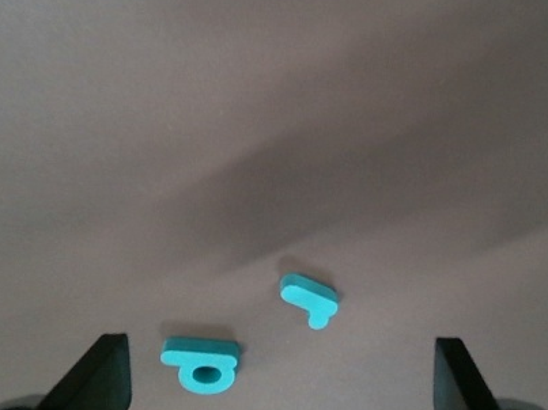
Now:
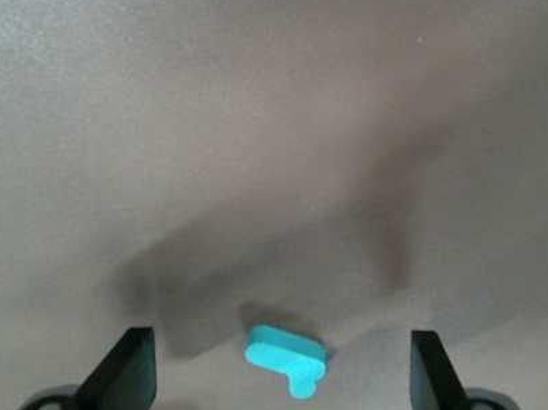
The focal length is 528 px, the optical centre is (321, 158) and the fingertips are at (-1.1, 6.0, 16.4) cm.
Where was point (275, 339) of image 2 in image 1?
[301, 283]
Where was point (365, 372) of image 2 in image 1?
[365, 312]
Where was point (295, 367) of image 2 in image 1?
[315, 305]
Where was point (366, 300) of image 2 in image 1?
[374, 258]
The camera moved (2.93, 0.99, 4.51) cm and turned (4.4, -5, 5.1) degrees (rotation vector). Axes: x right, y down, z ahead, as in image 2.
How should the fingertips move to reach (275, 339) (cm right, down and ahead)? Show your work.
Same point in image 1: (301, 283)
Lens distortion: small
Corrected for the turn = (301, 283) rotated by (-4.4, 5, -5.1) degrees = (360, 326)
Shift in x = 360 - 275 = 85 px
Pixels from centre = 360 - 321 = 39 px
Depth = (focal length · move right - pixels from centre · move ahead) / shift = (528 · 2.93 - 39 · 4.51) / 85 = (1547.04 - 175.89) / 85 = 1371.15 / 85 = 16.1 cm
Right of the camera = (x - centre x) · depth / focal length = (275 - 321) · 16.1 / 528 = -1.4 cm
Down from the camera = (y - centre y) · depth / focal length = (339 - 158) · 16.1 / 528 = 5.5 cm
Offset = (right, down, depth) - fingertips = (-1.4, 5.5, 16.1) - (-1.1, 6.0, 16.4) = (-0.3, -0.5, -0.3) cm
Would closing now pinch that exact spot? yes
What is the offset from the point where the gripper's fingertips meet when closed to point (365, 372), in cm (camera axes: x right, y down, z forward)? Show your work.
Same point in image 1: (365, 312)
Lens distortion: small
Corrected for the turn = (365, 312) rotated by (-4.4, 5, -5.1) degrees = (430, 352)
Shift in x = 430 - 365 = 65 px
Pixels from centre = 430 - 321 = 109 px
Depth = (focal length · move right - pixels from centre · move ahead) / shift = (528 · 2.93 - 109 · 4.51) / 65 = (1547.04 - 491.59) / 65 = 1055.45 / 65 = 16.2 cm
Right of the camera = (x - centre x) · depth / focal length = (365 - 321) · 16.2 / 528 = 1.3 cm
Down from the camera = (y - centre y) · depth / focal length = (372 - 158) · 16.2 / 528 = 6.6 cm
Offset = (right, down, depth) - fingertips = (1.3, 6.6, 16.2) - (-1.1, 6.0, 16.4) = (2.4, 0.6, -0.2) cm
Would closing now pinch that exact spot? maybe
